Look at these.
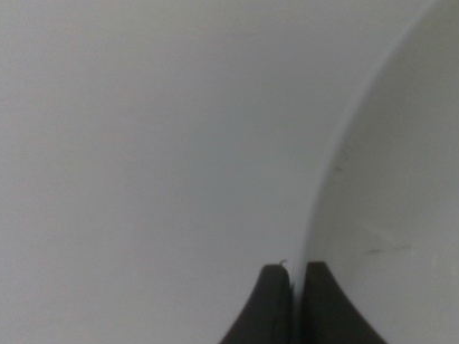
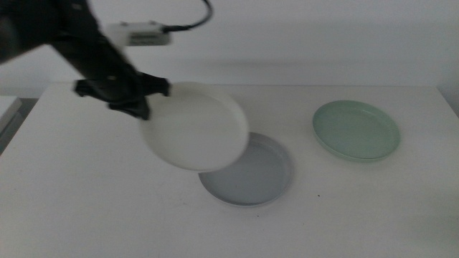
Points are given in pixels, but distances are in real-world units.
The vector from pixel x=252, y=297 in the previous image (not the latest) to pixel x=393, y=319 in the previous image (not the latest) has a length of 6.6 cm.
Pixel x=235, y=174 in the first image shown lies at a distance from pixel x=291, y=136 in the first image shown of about 3.4 cm.
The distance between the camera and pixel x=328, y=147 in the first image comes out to 25.1 cm.
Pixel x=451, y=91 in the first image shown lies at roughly 13.6 cm from the camera.
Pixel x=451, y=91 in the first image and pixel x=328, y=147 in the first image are 11.6 cm apart.
